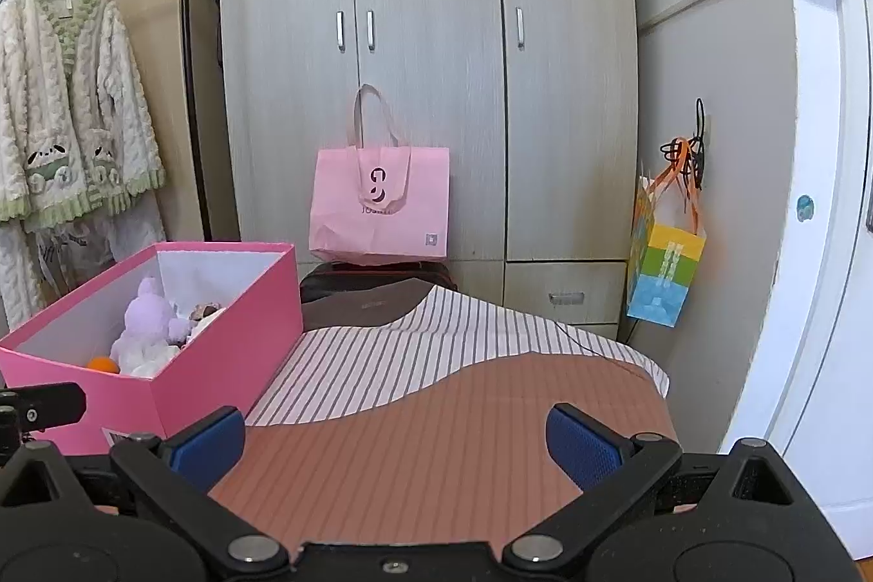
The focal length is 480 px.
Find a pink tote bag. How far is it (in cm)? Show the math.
Position in the image: (378, 202)
Edges: (315, 172), (448, 178)
Apparent size = √((448 - 315)² + (178 - 172)²) = 133 px
Actual size ≈ 31.0 cm
Distance = focal length · actual size / apparent size = 480 · 31.0 / 133 = 111.9 cm
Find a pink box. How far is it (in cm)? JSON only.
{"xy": [228, 365], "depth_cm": 38.5}
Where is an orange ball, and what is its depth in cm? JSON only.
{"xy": [99, 359], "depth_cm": 43.2}
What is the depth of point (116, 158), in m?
1.12
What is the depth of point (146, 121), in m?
1.13
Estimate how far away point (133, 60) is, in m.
1.07
